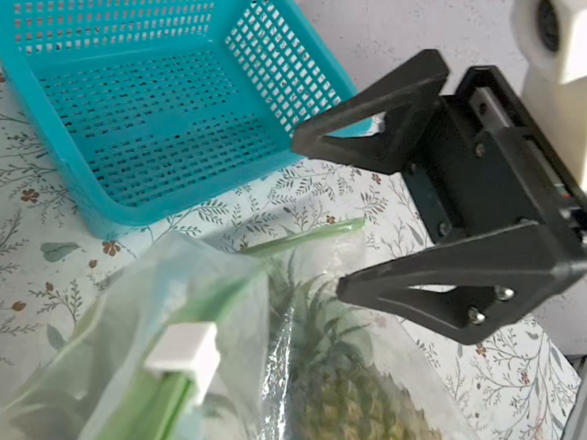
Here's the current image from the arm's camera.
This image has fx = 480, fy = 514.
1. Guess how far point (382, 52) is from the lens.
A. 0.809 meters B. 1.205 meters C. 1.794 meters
A. 0.809 meters
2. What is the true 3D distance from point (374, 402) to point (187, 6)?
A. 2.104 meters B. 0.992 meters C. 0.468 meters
C. 0.468 meters
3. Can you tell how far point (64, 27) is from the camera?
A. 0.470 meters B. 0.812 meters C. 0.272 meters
A. 0.470 meters
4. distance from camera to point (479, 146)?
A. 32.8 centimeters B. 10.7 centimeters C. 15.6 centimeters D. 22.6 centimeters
D. 22.6 centimeters
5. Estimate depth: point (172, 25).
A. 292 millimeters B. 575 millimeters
B. 575 millimeters
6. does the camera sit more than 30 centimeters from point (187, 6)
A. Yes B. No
A. Yes
